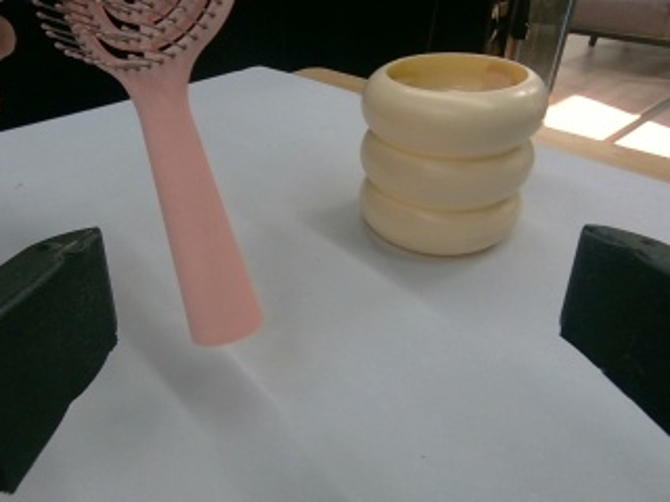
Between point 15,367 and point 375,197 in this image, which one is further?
point 375,197

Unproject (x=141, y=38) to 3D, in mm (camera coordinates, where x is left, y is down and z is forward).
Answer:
(66, -72, 150)

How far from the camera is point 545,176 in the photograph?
14.67 inches

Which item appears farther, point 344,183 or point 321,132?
point 321,132

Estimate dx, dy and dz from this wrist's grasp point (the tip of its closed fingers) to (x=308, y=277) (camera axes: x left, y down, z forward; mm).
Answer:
(17, 9, 162)

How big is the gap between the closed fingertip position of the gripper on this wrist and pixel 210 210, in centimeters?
8.4

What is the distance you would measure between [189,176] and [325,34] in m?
1.006

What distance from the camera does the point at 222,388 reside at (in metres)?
0.210

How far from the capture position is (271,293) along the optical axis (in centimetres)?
26.2

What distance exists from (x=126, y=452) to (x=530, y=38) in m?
1.955

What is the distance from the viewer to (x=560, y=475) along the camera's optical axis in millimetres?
179

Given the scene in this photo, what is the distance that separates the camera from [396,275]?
27.5 cm

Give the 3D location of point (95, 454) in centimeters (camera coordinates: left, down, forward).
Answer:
(10.0, 8.5, 18.2)

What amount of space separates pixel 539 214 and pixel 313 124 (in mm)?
244

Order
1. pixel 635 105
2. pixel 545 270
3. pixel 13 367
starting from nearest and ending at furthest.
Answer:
1. pixel 13 367
2. pixel 545 270
3. pixel 635 105

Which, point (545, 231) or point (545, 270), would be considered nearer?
point (545, 270)

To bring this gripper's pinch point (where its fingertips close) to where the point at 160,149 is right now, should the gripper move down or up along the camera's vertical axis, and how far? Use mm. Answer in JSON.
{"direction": "up", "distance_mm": 45}

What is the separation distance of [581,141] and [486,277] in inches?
11.13

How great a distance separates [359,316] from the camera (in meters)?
0.248

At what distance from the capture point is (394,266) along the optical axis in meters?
0.281

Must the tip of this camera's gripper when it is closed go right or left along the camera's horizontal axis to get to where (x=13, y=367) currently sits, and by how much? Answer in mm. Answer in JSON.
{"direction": "left", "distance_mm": 45}

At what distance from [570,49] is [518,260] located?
3.860m

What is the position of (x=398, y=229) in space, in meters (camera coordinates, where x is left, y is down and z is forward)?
(-0.038, -0.013, 0.280)

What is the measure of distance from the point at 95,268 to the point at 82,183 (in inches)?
13.60

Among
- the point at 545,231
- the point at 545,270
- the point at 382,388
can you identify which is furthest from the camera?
the point at 545,231

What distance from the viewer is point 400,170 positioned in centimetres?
25.9

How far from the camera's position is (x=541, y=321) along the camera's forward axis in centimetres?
24.5
